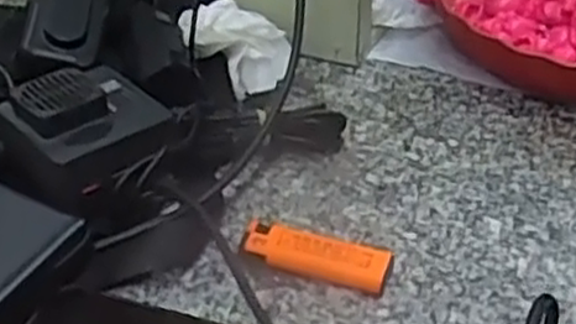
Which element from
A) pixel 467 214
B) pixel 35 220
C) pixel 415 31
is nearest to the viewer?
pixel 35 220

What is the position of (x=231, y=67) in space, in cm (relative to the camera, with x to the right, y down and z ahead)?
(-3.7, -6.3, 59.7)

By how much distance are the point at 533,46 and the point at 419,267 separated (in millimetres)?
218

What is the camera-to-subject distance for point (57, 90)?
50.4 cm

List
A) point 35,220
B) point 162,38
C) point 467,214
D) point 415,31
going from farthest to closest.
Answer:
point 415,31, point 162,38, point 467,214, point 35,220

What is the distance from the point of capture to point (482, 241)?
0.500m

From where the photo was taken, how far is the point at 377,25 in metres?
0.661

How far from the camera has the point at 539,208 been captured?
52.0 cm

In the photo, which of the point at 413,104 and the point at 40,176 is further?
the point at 413,104

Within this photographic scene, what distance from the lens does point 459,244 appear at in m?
0.498

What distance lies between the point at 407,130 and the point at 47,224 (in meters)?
0.236

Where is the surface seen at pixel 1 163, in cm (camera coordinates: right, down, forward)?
(-15.8, 0.0, 50.7)

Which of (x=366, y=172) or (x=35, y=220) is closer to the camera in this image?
(x=35, y=220)

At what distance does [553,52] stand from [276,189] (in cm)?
22.4

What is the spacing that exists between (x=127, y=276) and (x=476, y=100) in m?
0.271

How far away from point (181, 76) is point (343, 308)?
19.5 centimetres

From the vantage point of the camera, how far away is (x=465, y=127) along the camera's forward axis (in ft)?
1.912

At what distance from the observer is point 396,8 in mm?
667

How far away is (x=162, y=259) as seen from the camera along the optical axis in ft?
1.596

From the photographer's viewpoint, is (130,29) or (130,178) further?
(130,29)

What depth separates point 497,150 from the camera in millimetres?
565

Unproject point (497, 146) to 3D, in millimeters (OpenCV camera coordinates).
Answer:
(135, -10, 569)

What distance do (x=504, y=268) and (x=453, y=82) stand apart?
0.599ft
